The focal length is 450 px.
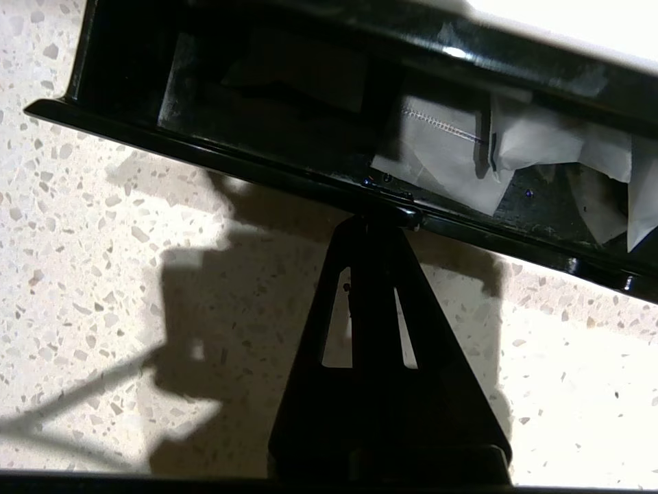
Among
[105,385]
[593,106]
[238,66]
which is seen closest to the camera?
[593,106]

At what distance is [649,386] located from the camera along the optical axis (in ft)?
0.50

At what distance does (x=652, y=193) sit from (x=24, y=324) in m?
0.20

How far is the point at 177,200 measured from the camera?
149mm

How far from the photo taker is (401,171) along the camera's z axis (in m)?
0.13

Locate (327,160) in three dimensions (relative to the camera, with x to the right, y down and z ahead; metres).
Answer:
(0.000, -0.027, 0.135)

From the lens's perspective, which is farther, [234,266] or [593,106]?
[234,266]

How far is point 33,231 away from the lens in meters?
0.15

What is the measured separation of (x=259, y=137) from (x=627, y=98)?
0.10 m

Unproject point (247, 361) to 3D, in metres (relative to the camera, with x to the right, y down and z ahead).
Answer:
(-0.028, 0.040, 0.154)

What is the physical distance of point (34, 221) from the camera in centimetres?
15.1

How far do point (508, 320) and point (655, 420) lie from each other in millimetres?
64

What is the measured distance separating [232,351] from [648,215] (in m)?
0.13

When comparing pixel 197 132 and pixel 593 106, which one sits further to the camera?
pixel 197 132

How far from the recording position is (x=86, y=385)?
0.16 m

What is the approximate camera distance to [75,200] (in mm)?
150

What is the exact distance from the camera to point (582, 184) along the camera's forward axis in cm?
12.7

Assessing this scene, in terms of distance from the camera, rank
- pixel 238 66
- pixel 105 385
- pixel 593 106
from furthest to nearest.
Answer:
pixel 105 385, pixel 238 66, pixel 593 106

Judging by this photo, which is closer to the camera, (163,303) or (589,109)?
(589,109)

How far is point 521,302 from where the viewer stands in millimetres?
150

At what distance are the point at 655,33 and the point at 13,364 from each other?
204 mm

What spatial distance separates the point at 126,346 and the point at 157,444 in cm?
3.8

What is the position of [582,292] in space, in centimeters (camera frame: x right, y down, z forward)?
(8.6, 1.5, 14.9)
